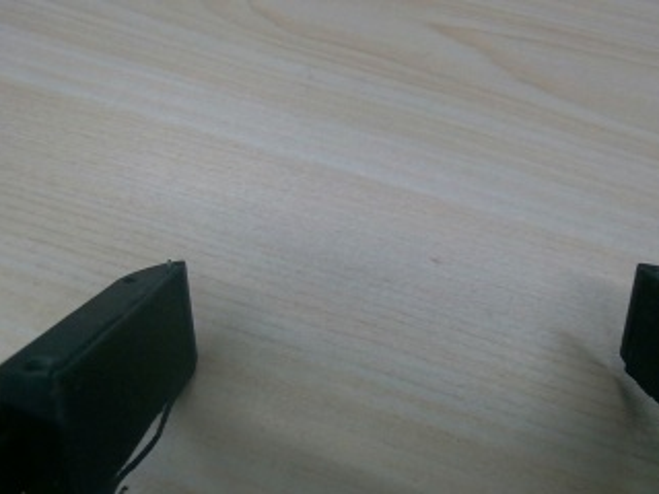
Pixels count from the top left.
Input: what is distance of the spot at [178, 402] to the camera
Output: About 9.5 cm.
Input: what is distance of the spot at [167, 130] to the camera
Output: About 13.0 cm.
Input: what is distance of the spot at [472, 73] to the camera
Output: About 13.9 cm.
